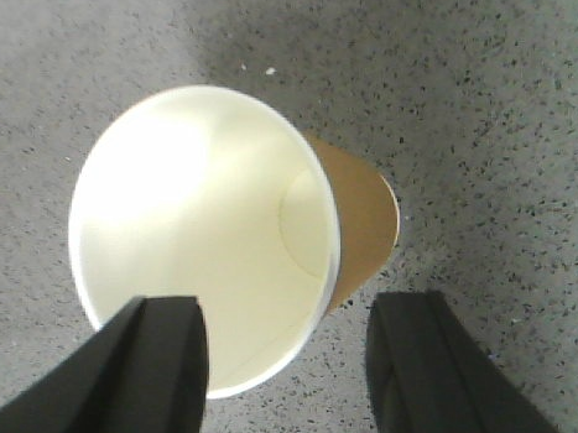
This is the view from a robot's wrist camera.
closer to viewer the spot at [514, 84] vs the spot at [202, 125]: the spot at [202, 125]
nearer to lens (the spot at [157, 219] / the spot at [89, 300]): the spot at [89, 300]
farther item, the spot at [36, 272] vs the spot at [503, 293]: the spot at [36, 272]
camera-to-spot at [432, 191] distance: 27.7cm
